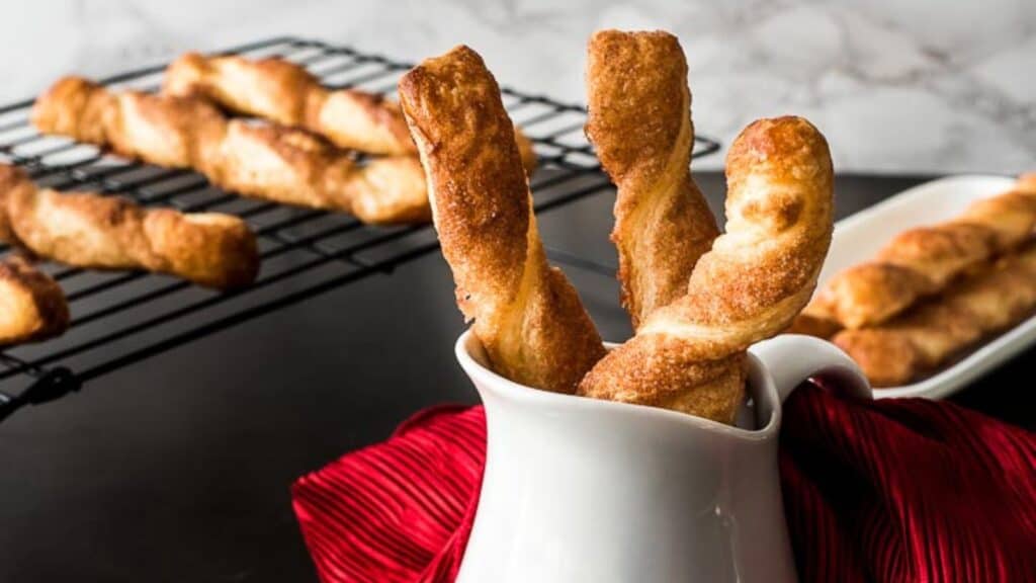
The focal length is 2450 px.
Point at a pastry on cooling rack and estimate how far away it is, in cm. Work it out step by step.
Location: (234, 152)
Edge pixels: (38, 98), (427, 201)
Apparent size = sqrt((427 - 38)^2 + (201 - 98)^2) = 402 px
Real size ≈ 17.9 cm
Depth = focal length * real size / apparent size = 2450 * 17.9 / 402 = 109.1 cm
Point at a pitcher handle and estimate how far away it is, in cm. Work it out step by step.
Location: (808, 363)
Edge pixels: (749, 348), (869, 383)
Apparent size = sqrt((869 - 749)^2 + (383 - 348)^2) = 125 px
Real size ≈ 3.3 cm
Depth = focal length * real size / apparent size = 2450 * 3.3 / 125 = 64.7 cm
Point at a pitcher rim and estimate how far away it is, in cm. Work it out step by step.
Location: (624, 407)
Edge pixels: (466, 372), (780, 419)
Apparent size = sqrt((780 - 466)^2 + (419 - 372)^2) = 317 px
Real size ≈ 7.7 cm
Depth = focal length * real size / apparent size = 2450 * 7.7 / 317 = 59.5 cm
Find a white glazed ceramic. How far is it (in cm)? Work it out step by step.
Location: (919, 214)
Edge pixels: (896, 195), (973, 380)
Apparent size = sqrt((973 - 896)^2 + (380 - 195)^2) = 200 px
Real size ≈ 8.4 cm
Depth = focal length * real size / apparent size = 2450 * 8.4 / 200 = 102.9 cm
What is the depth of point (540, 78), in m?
1.408
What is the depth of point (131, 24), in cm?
141.3
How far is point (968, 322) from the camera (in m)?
0.907
